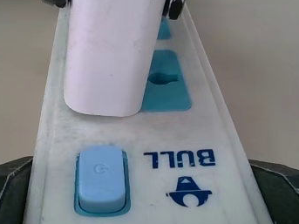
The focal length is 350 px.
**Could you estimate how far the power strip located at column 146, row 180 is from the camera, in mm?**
about 84 millimetres

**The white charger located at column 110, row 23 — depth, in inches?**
about 3.2 inches

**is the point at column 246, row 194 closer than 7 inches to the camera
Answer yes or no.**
yes

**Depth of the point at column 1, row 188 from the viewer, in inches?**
about 2.7 inches

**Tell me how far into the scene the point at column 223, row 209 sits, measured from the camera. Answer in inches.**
about 3.1 inches

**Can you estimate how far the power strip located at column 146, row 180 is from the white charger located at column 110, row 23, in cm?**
about 3.9 centimetres

